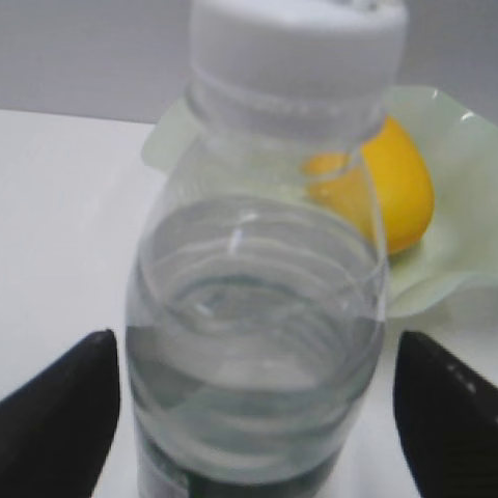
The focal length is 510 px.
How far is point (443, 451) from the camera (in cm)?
9.3
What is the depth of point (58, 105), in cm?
38.1
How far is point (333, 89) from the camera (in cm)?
32.8
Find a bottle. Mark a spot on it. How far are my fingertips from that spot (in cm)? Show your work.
Where the fingertips would meet: pixel (253, 366), depth ≈ 12.0 cm
Bottle: pixel (256, 296), depth ≈ 25.1 cm
Ahead = object depth - fingertip depth = 25.1 - 12.0 = 13.1 cm
Right of the fingertips ≈ 0.4 cm
Down from the fingertips ≈ 0.0 cm
Total distance = sqrt(ahead^2 + right^2 + down^2) = sqrt(13.1^2 + 0.4^2 + 0.0^2) = 13.1 cm
